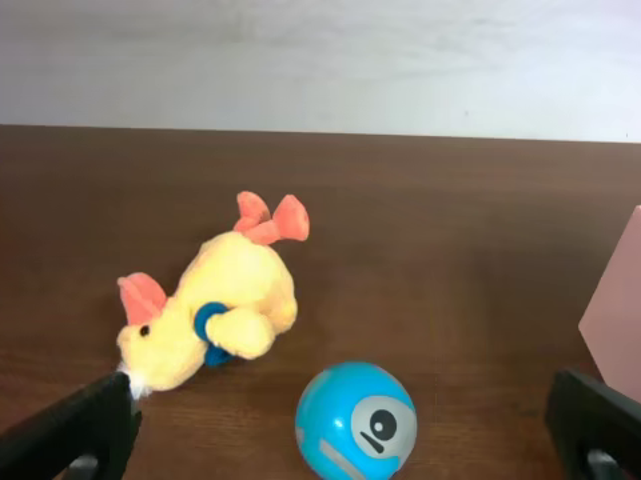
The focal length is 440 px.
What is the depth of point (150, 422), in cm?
24.4
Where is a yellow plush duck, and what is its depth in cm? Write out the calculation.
Pixel: (225, 315)
Edge pixels: (121, 365), (308, 234)
Size in pixels = √((308 - 121)² + (365 - 234)²) = 228 px
Physical size ≈ 13.2 cm
Distance = focal length · physical size / size in pixels = 440 · 13.2 / 228 = 25.5 cm
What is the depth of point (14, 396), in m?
0.26
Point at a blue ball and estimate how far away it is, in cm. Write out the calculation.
Pixel: (354, 424)
Edge pixels: (295, 421), (415, 421)
Size in pixels = 415 - 295 = 120 px
Physical size ≈ 5.5 cm
Distance = focal length · physical size / size in pixels = 440 · 5.5 / 120 = 20.2 cm
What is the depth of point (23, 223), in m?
0.41
